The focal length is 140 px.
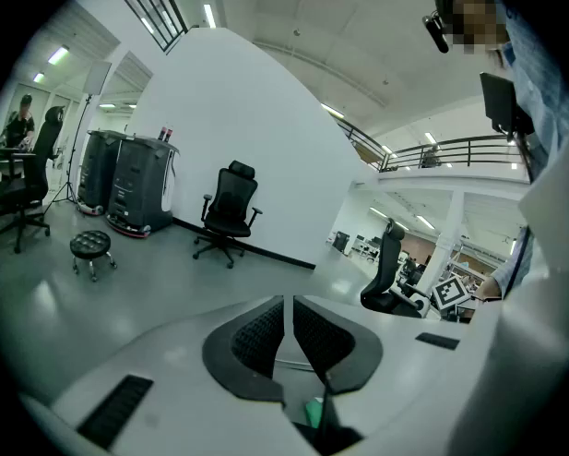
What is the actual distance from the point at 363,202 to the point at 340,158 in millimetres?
3913

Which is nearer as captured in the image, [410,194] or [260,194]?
[260,194]

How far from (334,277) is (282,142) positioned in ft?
7.825

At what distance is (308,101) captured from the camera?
1.652 m

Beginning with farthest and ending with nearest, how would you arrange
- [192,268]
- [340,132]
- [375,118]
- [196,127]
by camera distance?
[375,118] → [340,132] → [196,127] → [192,268]

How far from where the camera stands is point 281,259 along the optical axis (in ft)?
7.346

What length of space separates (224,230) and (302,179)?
1.301 meters

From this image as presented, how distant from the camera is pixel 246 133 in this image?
167.7 cm

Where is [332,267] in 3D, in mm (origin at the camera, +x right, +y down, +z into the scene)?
(1047, 859, 2894)

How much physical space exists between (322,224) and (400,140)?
255.27 inches

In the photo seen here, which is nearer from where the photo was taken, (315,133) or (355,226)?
(315,133)

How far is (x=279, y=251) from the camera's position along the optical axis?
87.20 inches

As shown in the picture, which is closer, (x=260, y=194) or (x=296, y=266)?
(x=260, y=194)

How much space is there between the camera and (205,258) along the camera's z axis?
1.473 meters

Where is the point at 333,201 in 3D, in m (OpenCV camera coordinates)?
(0.779, -0.421, 2.133)

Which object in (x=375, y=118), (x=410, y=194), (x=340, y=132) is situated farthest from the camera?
(x=375, y=118)

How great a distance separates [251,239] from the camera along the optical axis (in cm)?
208.7

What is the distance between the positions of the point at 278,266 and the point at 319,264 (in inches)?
43.94

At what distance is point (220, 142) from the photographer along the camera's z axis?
65.25 inches

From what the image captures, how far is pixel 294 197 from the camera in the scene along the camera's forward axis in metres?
2.021

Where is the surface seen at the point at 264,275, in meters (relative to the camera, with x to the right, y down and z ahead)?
(-0.248, 0.580, 1.638)

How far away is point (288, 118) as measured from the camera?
5.568ft

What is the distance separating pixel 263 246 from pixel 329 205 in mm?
1238
